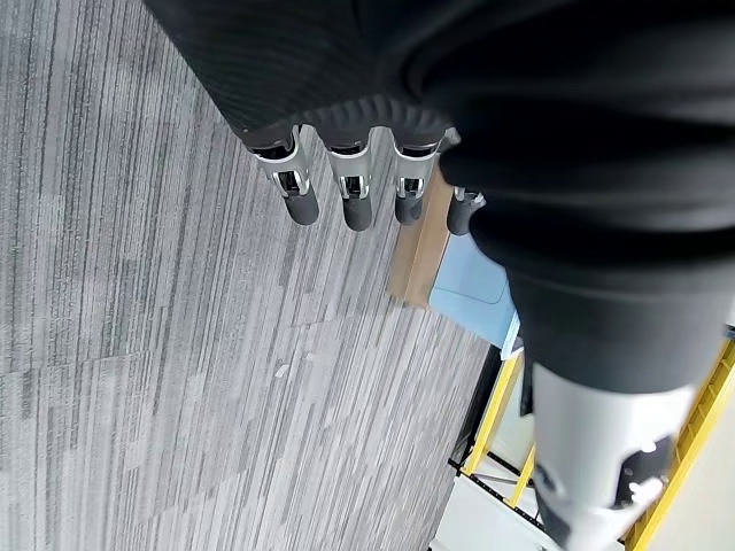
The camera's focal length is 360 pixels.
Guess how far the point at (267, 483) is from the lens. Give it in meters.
0.968 meters.
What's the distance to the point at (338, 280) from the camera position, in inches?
35.1 inches.
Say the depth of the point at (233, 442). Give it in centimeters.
82.8 centimeters.
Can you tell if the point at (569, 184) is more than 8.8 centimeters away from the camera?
No.
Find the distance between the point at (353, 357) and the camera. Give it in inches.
41.8 inches.
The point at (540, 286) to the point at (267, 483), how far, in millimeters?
1087 millimeters.
